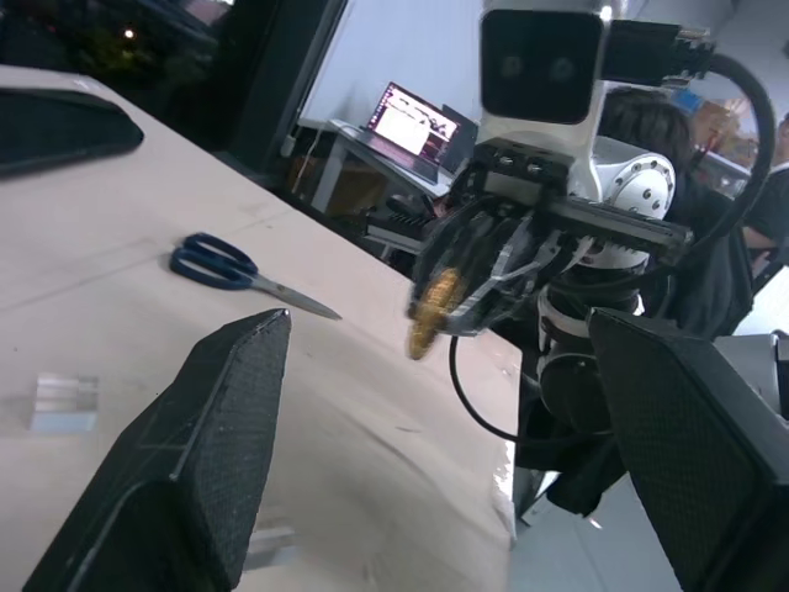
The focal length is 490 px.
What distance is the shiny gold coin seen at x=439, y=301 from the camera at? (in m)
Approximately 0.122m
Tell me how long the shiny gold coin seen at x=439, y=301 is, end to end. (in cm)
Approximately 2.4cm
